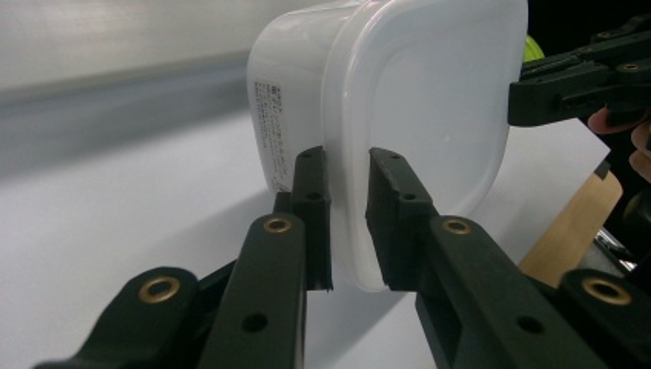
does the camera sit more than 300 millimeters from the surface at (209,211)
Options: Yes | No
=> No
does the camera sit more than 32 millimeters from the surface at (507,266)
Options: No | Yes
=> Yes
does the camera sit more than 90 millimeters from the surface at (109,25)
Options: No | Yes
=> Yes
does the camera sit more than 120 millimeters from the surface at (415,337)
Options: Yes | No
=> Yes
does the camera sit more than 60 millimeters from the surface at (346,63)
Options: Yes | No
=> Yes
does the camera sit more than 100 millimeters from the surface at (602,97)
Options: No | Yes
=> Yes
